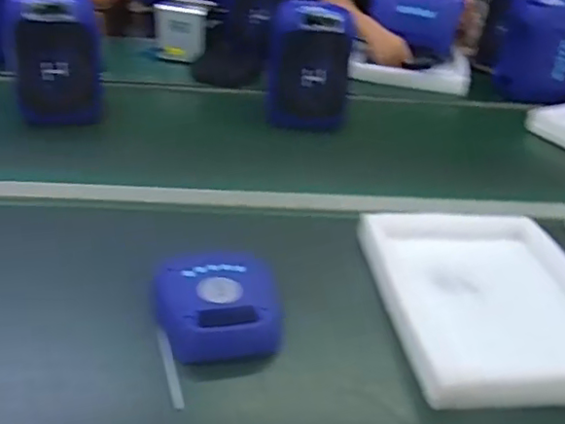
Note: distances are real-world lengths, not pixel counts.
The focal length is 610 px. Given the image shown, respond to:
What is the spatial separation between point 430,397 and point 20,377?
0.465m

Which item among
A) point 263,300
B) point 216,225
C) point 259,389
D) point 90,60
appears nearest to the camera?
point 259,389

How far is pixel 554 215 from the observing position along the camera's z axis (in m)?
1.057

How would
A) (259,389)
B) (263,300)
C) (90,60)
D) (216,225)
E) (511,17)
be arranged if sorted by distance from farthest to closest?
(511,17)
(90,60)
(216,225)
(263,300)
(259,389)

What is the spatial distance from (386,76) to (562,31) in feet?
1.377

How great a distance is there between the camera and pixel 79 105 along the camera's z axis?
4.265 ft

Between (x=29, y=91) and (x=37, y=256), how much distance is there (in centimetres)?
51.3

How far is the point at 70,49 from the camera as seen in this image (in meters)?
1.208

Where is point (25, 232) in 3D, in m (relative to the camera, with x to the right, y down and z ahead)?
(-0.357, 0.029, 0.835)

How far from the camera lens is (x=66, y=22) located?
1.178 m

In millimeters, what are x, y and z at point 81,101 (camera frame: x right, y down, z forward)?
(-435, -238, 1300)

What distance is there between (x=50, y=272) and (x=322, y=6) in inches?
30.25

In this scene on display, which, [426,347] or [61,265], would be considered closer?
[426,347]

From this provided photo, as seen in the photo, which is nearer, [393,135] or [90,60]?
[90,60]

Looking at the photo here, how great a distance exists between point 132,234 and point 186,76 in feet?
2.398

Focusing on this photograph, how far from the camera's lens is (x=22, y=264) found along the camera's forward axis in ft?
2.688

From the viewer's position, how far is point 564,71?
146.3 cm

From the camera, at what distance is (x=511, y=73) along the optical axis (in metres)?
1.497

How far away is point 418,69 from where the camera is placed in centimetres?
156.6

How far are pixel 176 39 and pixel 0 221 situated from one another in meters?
0.871

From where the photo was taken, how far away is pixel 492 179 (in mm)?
1517

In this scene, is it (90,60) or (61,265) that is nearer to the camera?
(61,265)

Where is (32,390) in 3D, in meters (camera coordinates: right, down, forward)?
(-0.273, 0.195, 0.655)
